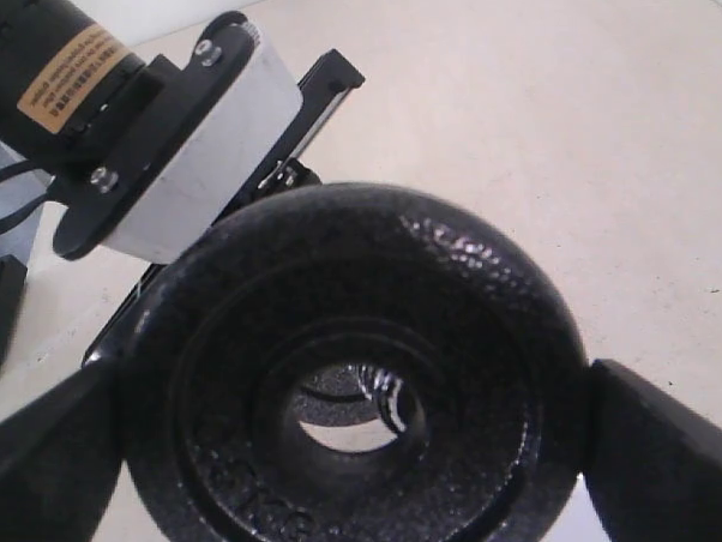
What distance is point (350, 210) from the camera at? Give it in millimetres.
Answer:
Somewhere near 106 mm.
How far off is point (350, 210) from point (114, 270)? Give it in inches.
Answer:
They're about 19.3 in apart.
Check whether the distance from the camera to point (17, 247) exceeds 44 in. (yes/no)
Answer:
No.
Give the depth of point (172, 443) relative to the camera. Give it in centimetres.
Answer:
Point (172, 443) sits about 11.5 cm away.
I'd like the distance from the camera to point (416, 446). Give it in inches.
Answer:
It's roughly 4.8 in from the lens.
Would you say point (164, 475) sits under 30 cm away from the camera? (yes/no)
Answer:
Yes.
